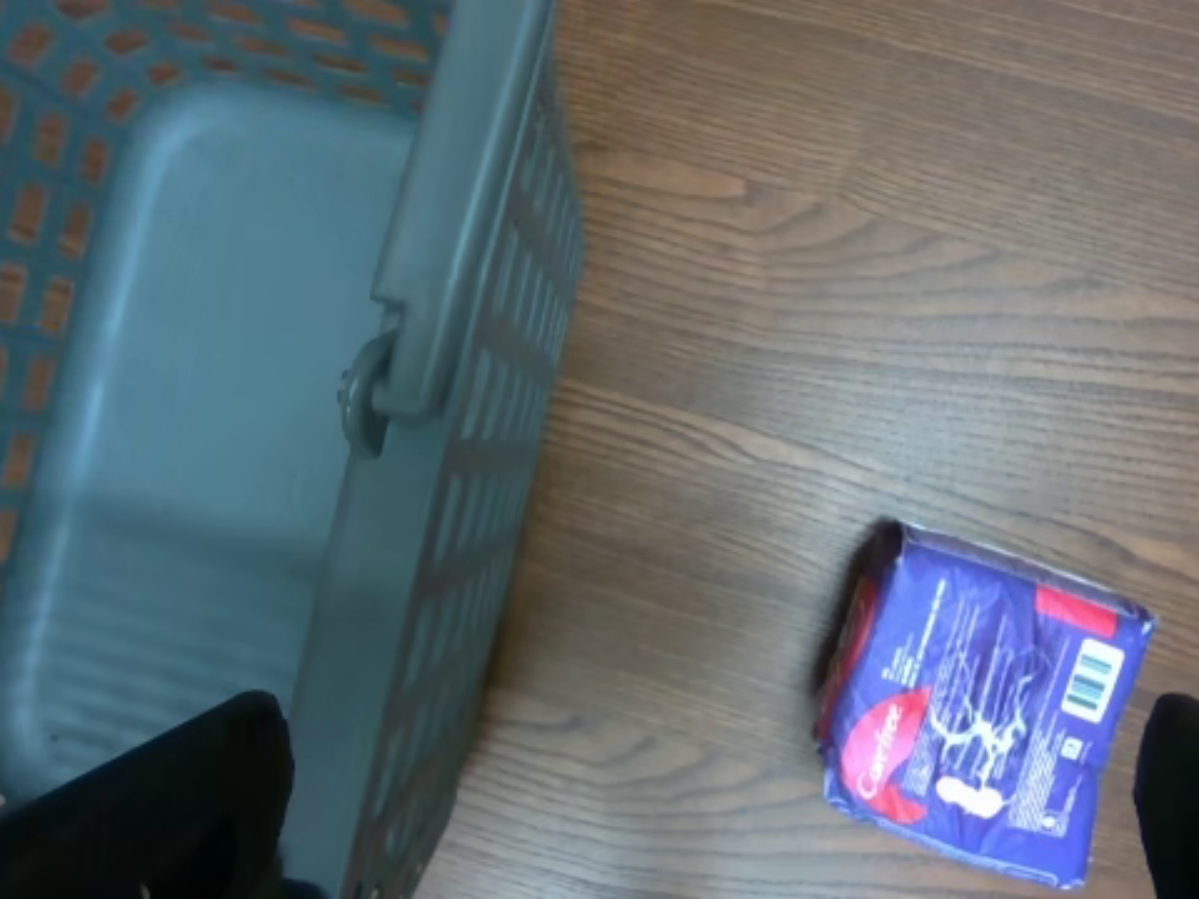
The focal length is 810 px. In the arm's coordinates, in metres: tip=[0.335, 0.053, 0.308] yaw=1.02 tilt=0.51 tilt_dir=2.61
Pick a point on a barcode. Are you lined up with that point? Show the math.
Barcode: at (1100, 660)
Where the gripper would land: (705, 551)
Offset right in the image ~ 0.171 m
Offset up in the image ~ -0.041 m
Image right, in the arm's axes = (cos(yaw), sin(yaw)) = (cos(1.02), sin(1.02)) = (0.523, 0.852)
Image up, in the arm's axes = (-sin(yaw), cos(yaw)) = (-0.852, 0.523)
Move = offset right * image right + offset up * image up = 0.171 * (0.523, 0.852) + (-0.041) * (-0.852, 0.523) = (0.124, 0.124) m
New position = tip + move = (0.335, 0.053) + (0.124, 0.124) = (0.459, 0.177) m
Distance to move = sqrt(0.124**2 + 0.124**2) = 0.175 m
Lined up (within 0.02 m)? 0.175 >= 0.02, so no
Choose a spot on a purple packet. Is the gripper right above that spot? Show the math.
Purple packet: at (987, 658)
Where the gripper would land: (705, 551)
Offset right in the image ~ 0.122 m
Offset up in the image ~ -0.040 m
Image right, in the arm's axes = (cos(yaw), sin(yaw)) = (cos(1.02), sin(1.02)) = (0.523, 0.852)
Image up, in the arm's axes = (-sin(yaw), cos(yaw)) = (-0.852, 0.523)
Move = offset right * image right + offset up * image up = 0.122 * (0.523, 0.852) + (-0.040) * (-0.852, 0.523) = (0.098, 0.083) m
New position = tip + move = (0.335, 0.053) + (0.098, 0.083) = (0.433, 0.136) m
Distance to move = sqrt(0.098**2 + 0.083**2) = 0.128 m
Lined up (within 0.02 m)? 0.128 >= 0.02, so no
